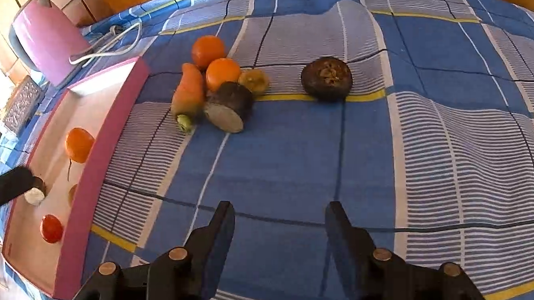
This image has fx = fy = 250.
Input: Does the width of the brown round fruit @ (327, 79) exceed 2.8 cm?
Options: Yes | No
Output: Yes
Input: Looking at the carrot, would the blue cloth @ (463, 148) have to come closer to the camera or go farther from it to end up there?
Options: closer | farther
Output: farther
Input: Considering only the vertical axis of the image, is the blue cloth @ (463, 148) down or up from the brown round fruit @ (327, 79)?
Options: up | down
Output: down
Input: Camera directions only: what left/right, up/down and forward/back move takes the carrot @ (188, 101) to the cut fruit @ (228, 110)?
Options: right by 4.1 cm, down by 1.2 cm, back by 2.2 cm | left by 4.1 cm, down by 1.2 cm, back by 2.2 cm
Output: right by 4.1 cm, down by 1.2 cm, back by 2.2 cm
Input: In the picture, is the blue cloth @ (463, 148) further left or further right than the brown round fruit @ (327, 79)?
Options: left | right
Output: right
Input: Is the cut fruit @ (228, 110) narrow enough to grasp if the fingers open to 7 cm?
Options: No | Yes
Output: Yes
